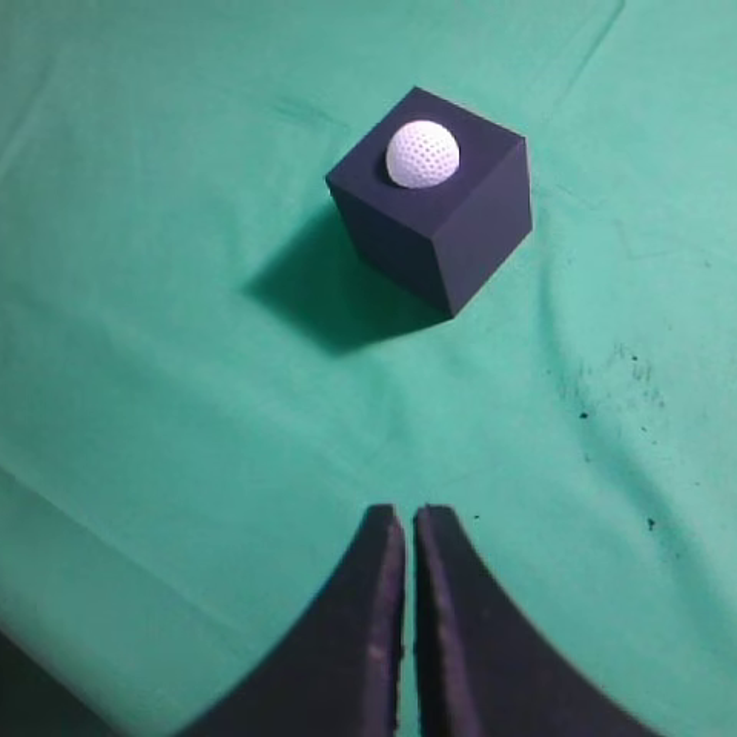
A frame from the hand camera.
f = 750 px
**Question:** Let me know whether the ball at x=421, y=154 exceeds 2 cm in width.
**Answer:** Yes.

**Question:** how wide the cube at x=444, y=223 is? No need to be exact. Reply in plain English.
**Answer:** Close to 11 cm.

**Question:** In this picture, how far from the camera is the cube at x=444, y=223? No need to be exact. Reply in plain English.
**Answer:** The cube at x=444, y=223 sits about 38 cm away.

